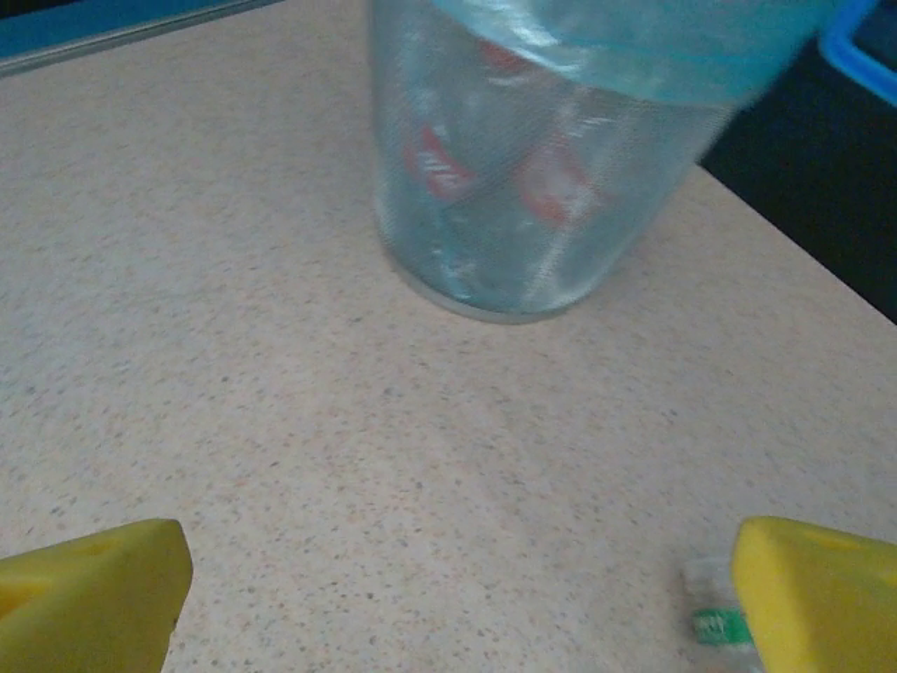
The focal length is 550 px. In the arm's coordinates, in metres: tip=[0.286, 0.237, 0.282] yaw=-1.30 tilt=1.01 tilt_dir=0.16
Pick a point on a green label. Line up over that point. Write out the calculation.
Green label: pixel (718, 624)
Spot straight below the gripper: (381, 635)
Offset right in the image ≈ 0.191 m
Offset up in the image ≈ 0.003 m
Image right, in the arm's axes = (cos(yaw), sin(yaw)) = (cos(-1.30), sin(-1.30)) = (0.267, -0.964)
Image up, in the arm's axes = (-sin(yaw), cos(yaw)) = (0.964, 0.267)
Move = offset right * image right + offset up * image up = 0.191 * (0.267, -0.964) + 0.003 * (0.964, 0.267) = (0.054, -0.183) m
New position = tip + move = (0.286, 0.237) + (0.054, -0.183) = (0.340, 0.054) m
Length of the move = sqrt(0.054^2 + (-0.183)^2) = 0.191 m
Lined up already (within 0.02 m)? 0.191 >= 0.02, so no
